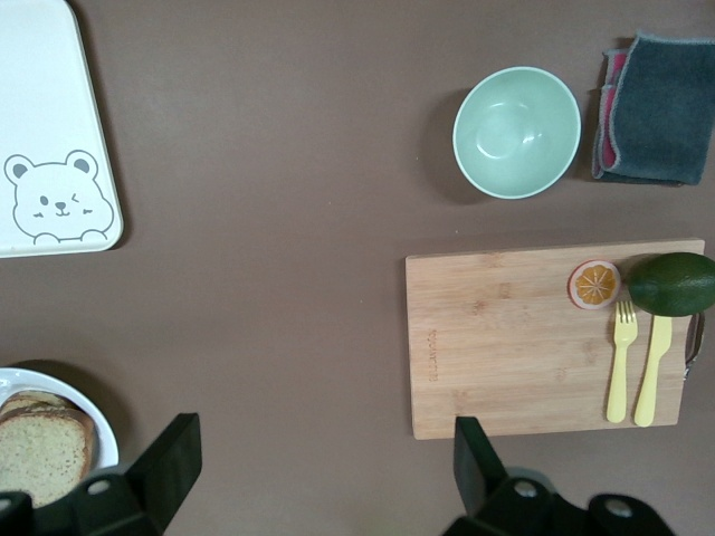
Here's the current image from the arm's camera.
> Please find the distance between the green bowl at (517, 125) and the gripper's fingertips.
15.4 inches
> Based on this wrist cam shot, is the orange slice left of where the TCP is now?
Nope
> Relative to the gripper, how far over to the left or right is the green fruit?
12.8 inches to the right
> Along the gripper's pointing direction, how far is the fingertip plane from the green fruit?
10.4 inches
> Tell me the gap between the fingertips and the wooden cutting board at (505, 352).
15.6 inches
> What's the camera's distance to the orange slice?
19.0 inches
> Estimate the vertical offset, in the gripper's own frame, from the end-effector axis to the green fruit.
0.6 inches up
> Is the orange slice higher or lower than the gripper's aim point in the wrist camera, and by what distance?
0.4 inches up
